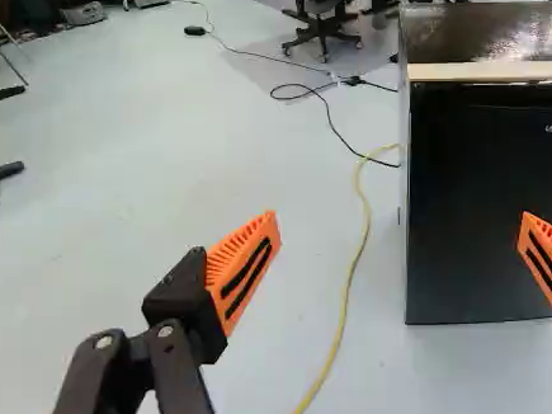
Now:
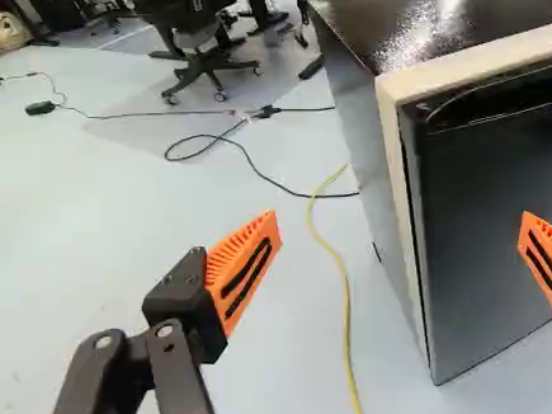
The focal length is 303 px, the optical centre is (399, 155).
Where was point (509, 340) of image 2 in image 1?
[476, 317]
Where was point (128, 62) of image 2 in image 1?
[265, 13]
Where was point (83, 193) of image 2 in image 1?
[208, 102]
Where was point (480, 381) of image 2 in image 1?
[440, 337]
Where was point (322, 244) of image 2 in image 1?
[360, 195]
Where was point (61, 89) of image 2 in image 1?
[212, 20]
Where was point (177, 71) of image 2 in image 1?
[298, 29]
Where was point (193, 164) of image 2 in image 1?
[288, 106]
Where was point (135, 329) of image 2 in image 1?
[216, 204]
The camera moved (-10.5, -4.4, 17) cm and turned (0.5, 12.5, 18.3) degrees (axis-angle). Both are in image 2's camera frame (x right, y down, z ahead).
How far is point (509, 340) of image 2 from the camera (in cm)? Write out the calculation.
In image 1: (476, 317)
Lens distortion: small
With the camera's turn undone = (476, 317) rotated by (-0.5, -12.5, -18.3) degrees = (454, 292)
Shift in x = 454 − 509 = -55 px
Pixels from centre = 454 − 399 = 55 px
Depth = (focal length × move right − pixels from centre × move ahead) ÷ shift = (303 × (-10.5) − 55 × 17) ÷ (-55) = (-3181.5 − 935) ÷ (-55) = -4116.5 ÷ (-55) = 74.8 cm
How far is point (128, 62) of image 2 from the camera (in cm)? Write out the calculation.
In image 1: (265, 13)
Lens distortion: small
With the camera's turn undone = (265, 13) rotated by (-0.5, -12.5, -18.3) degrees = (132, 63)
Shift in x = 132 − 128 = 4 px, too small to triangulate
Depth ≈ 271.5 cm
